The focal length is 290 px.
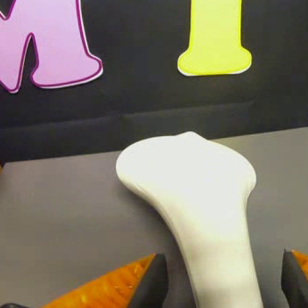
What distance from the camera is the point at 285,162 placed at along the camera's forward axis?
9.85 inches

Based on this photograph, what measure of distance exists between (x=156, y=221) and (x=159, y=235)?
14mm

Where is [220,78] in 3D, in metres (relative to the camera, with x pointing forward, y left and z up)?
(0.642, -0.149, 0.200)

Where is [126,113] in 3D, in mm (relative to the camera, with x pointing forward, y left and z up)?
(659, 64, 104)

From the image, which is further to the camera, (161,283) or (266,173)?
(266,173)

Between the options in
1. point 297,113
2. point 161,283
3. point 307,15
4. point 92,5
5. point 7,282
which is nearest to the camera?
point 161,283

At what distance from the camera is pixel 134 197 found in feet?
0.798

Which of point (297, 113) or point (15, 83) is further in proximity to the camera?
point (297, 113)

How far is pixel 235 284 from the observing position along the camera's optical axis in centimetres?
13.1

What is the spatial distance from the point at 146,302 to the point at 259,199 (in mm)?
146

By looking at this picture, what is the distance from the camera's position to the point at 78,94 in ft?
1.996

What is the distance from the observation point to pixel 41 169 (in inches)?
11.30

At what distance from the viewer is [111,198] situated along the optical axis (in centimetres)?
24.5

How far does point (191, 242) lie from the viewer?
16.0 centimetres

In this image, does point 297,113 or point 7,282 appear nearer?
point 7,282

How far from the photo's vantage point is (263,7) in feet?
1.758

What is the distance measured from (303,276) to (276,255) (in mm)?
78

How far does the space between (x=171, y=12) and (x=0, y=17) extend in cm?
35.8

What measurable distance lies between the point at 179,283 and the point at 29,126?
1.901ft

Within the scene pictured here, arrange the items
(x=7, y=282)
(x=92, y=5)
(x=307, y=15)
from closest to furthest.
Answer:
(x=7, y=282) → (x=92, y=5) → (x=307, y=15)

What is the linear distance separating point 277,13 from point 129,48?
347 millimetres

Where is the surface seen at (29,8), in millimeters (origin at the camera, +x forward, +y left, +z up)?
(466, 264, 309)

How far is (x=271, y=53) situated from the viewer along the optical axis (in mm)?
617
